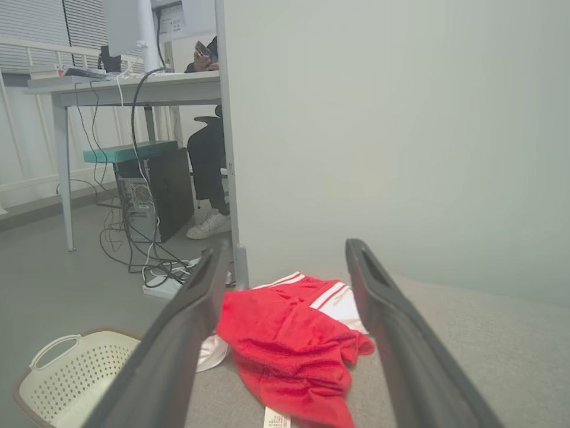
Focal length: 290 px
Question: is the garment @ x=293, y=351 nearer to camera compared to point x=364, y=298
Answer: No

